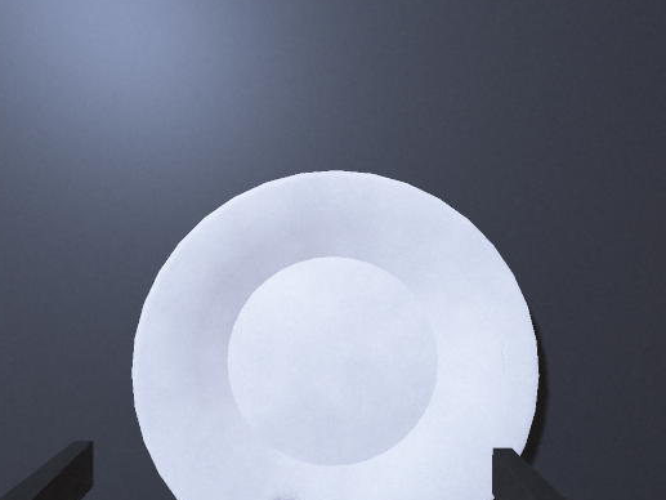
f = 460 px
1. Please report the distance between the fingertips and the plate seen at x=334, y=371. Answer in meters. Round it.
approximately 0.10 m
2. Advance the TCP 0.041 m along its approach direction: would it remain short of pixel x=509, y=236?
yes
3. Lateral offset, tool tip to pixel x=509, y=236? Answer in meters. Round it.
0.09 m right
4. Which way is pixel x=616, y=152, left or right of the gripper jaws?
right
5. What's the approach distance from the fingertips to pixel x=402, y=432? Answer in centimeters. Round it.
approximately 9 cm
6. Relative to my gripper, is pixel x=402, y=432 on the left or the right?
right
